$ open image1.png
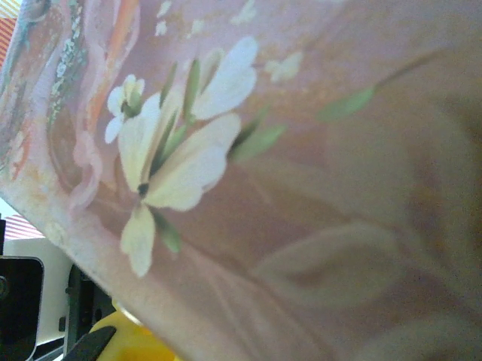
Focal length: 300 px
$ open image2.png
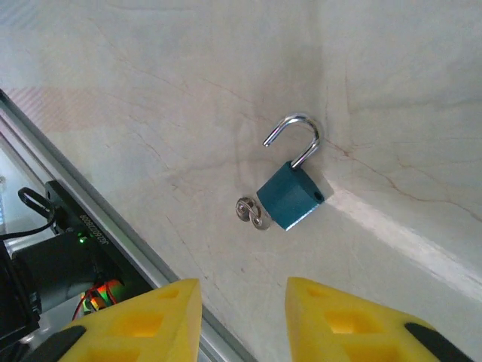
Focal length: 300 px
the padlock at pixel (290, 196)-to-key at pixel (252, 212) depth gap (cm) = 3.0
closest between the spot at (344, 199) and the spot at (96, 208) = spot at (344, 199)
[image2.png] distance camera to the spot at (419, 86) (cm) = 10.4
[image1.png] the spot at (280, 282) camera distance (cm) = 6.3
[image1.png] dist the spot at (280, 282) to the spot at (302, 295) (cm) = 0.5
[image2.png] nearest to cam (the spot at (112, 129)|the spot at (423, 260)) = spot at (423, 260)
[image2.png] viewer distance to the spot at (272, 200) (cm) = 14.0
